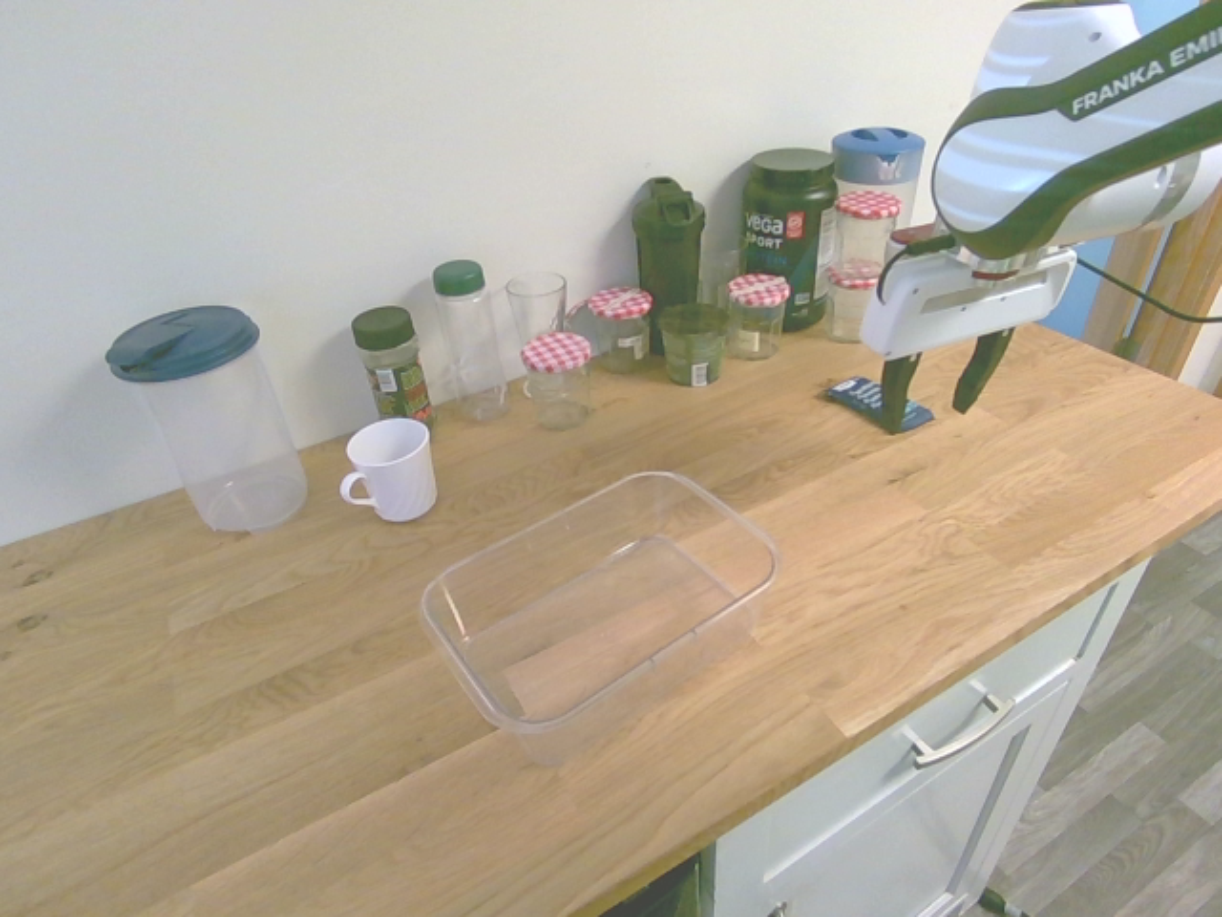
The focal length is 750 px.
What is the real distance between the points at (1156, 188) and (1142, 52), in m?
0.114
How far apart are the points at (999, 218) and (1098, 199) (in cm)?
5.4
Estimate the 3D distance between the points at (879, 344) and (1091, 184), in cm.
22.3
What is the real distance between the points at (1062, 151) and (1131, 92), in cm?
4.0
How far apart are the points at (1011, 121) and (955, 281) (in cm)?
18.6
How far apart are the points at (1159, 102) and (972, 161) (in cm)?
9.8
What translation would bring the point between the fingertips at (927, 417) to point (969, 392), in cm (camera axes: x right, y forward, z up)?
3.8, -0.5, 2.4
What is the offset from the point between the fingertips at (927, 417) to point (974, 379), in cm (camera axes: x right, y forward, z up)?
3.9, -1.5, 3.5
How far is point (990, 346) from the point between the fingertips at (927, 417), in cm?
8.5
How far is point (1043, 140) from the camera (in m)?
0.410
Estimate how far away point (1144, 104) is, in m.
0.365
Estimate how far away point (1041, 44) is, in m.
0.491
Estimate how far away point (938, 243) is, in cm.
58.4
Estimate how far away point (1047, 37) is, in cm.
48.7
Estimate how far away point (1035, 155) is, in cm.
41.5
